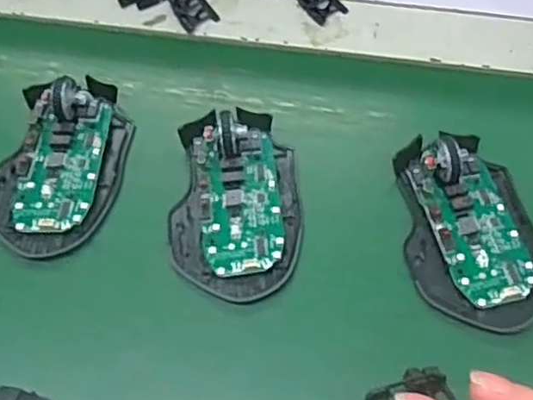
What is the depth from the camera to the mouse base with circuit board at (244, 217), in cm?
37.2
